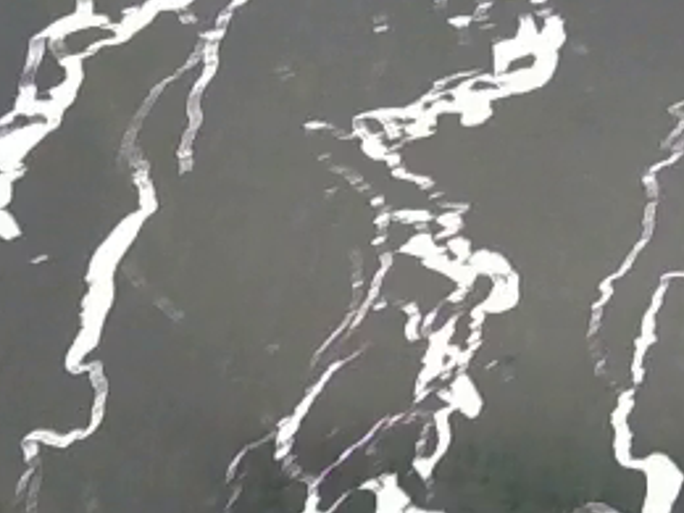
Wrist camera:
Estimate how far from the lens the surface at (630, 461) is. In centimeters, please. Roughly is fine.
23 centimeters
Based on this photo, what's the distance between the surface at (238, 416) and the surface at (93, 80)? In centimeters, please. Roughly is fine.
12 centimeters
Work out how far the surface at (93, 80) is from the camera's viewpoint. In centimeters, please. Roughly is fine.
30 centimeters
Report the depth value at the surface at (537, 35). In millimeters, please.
296 millimeters
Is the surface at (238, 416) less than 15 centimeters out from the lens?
nope
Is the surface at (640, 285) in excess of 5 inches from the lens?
yep
